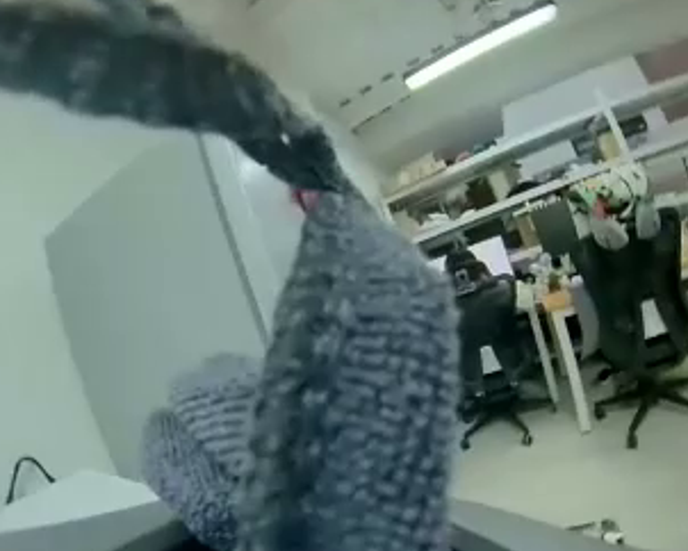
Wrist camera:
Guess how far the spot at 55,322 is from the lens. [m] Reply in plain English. I'd estimate 0.68 metres.
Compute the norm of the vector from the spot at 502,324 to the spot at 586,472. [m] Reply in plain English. Somewhere around 0.82 metres.
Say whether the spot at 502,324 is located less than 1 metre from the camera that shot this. nope
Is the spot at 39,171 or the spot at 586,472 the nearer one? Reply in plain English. That's the spot at 39,171.
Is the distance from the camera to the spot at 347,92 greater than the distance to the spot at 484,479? yep
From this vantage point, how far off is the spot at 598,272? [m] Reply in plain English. I'd say 1.27 metres.
